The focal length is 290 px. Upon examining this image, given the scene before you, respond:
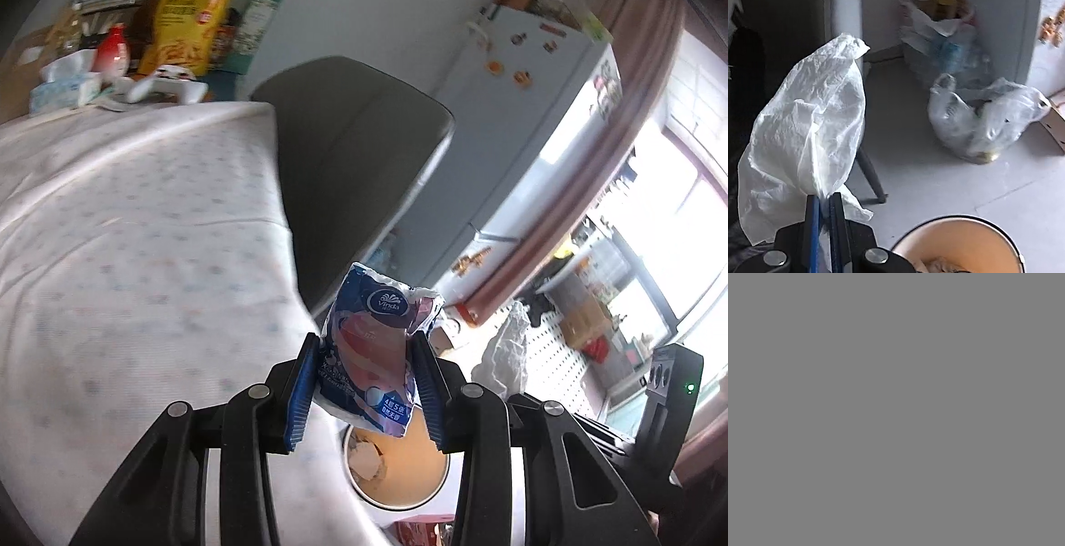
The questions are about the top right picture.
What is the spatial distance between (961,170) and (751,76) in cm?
72.1

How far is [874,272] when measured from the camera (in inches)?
2.96

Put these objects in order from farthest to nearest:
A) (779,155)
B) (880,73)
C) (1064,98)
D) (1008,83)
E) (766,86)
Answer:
(880,73) → (1064,98) → (1008,83) → (766,86) → (779,155)

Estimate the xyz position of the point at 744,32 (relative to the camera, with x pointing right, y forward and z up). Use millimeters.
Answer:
(-323, 537, 232)

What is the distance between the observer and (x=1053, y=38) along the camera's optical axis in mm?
777

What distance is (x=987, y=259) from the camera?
1.636ft

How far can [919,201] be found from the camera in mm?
915

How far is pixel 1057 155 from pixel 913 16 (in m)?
0.73

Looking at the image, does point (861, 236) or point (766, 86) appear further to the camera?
point (766, 86)

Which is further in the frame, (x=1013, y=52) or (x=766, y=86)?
(x=1013, y=52)

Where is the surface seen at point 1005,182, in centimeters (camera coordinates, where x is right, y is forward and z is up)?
(38.0, 93.2, -15.5)

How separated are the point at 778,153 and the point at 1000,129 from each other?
82.2cm

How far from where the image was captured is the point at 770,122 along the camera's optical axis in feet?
0.41

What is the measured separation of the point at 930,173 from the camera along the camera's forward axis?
3.201 feet

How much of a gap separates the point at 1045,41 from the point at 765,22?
79.9cm

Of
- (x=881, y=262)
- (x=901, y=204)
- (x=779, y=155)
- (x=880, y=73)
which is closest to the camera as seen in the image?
(x=881, y=262)

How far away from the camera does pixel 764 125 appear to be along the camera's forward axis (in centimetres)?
12.5

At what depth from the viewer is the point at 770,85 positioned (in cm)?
63.7

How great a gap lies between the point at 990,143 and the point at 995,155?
9.0 cm

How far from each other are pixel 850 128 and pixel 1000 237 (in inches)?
15.76

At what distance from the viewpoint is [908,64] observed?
1.25 metres

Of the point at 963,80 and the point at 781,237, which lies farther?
the point at 963,80

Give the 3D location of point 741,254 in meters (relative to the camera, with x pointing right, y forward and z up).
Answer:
(-0.173, 0.281, -0.143)
